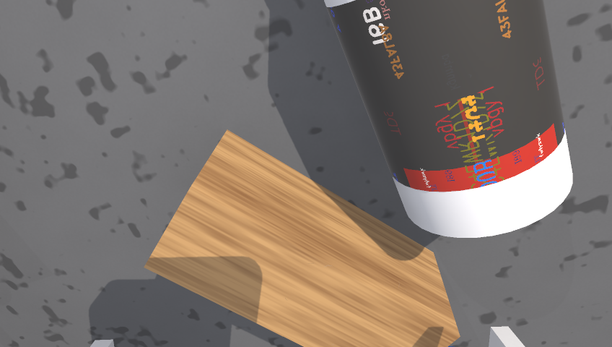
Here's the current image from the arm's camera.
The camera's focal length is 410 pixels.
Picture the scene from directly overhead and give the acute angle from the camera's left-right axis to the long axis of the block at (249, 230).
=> 32°
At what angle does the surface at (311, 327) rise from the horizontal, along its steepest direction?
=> 0°
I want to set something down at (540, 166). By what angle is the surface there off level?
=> 26°
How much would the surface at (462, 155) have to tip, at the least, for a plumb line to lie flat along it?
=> 75°
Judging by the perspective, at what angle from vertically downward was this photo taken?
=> 28°
